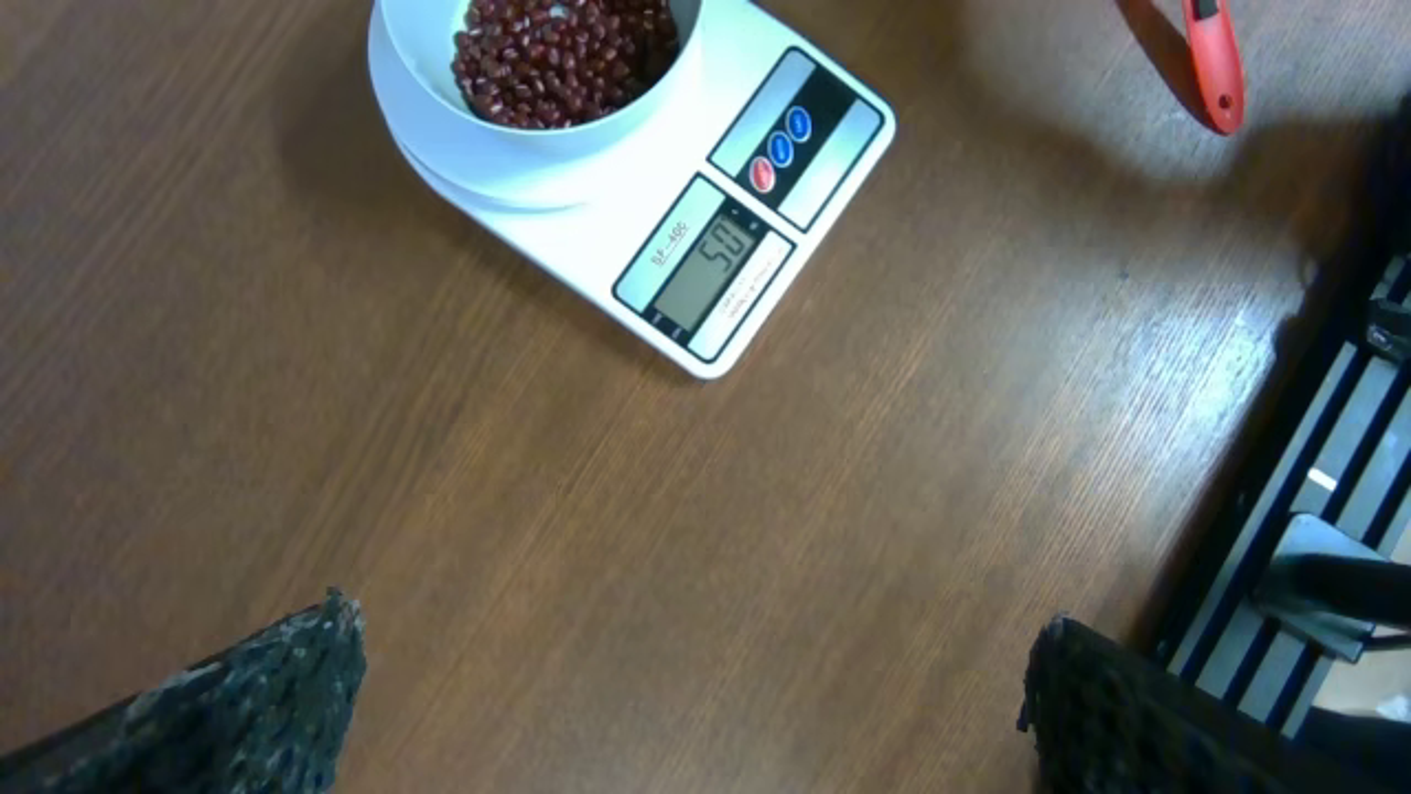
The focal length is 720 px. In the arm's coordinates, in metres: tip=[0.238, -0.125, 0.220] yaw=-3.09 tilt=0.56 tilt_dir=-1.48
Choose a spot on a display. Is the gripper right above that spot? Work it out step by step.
Display: pixel (722, 250)
Spot straight below the gripper: (715, 527)
Error right in the image: about 0.002 m
Error up in the image: about 0.123 m
Image right, in the arm's axes = (cos(yaw), sin(yaw)) = (cos(-3.09), sin(-3.09)) = (-0.999, -0.052)
Image up, in the arm's axes = (-sin(yaw), cos(yaw)) = (0.052, -0.999)
Move = error right * image right + error up * image up = 0.002 * (-0.999, -0.052) + 0.123 * (0.052, -0.999) = (0.004, -0.123) m
New position = tip + move = (0.238, -0.125) + (0.004, -0.123) = (0.242, -0.248) m
Length of the move = sqrt(0.004^2 + (-0.123)^2) = 0.123 m
Lined up (within 0.02 m)? 0.123 >= 0.02, so no
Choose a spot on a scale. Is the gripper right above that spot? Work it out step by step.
Scale: pixel (708, 201)
Spot straight below the gripper: (715, 527)
Error right in the image: about -0.004 m
Error up in the image: about 0.144 m
Image right, in the arm's axes = (cos(yaw), sin(yaw)) = (cos(-3.09), sin(-3.09)) = (-0.999, -0.052)
Image up, in the arm's axes = (-sin(yaw), cos(yaw)) = (0.052, -0.999)
Move = error right * image right + error up * image up = -0.004 * (-0.999, -0.052) + 0.144 * (0.052, -0.999) = (0.011, -0.144) m
New position = tip + move = (0.238, -0.125) + (0.011, -0.144) = (0.249, -0.269) m
Length of the move = sqrt(0.011^2 + (-0.144)^2) = 0.144 m
Lined up (within 0.02 m)? 0.144 >= 0.02, so no
